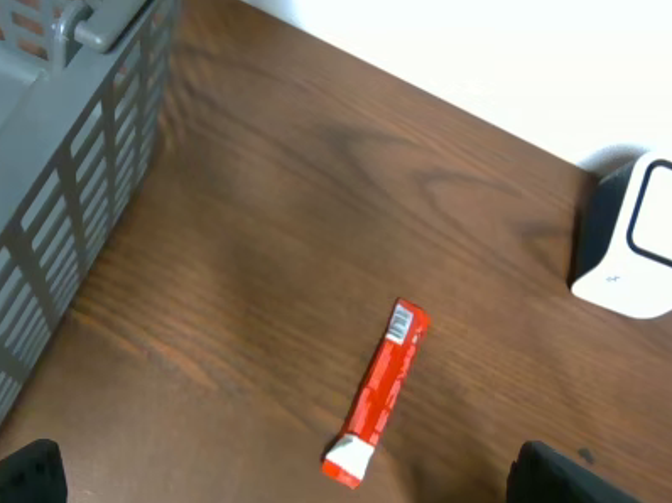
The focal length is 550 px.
Q: How far into the scene is the grey slatted basket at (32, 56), counting from the camera?
A: 16.6 inches
Q: To get my fingers lined up with the grey slatted basket, which way and how far do I move sideways?
A: Left by 7.6 inches
Q: The grey slatted basket relative to the end effector axis, up/down, as seen from the wrist camera?
A: Up by 1.6 inches
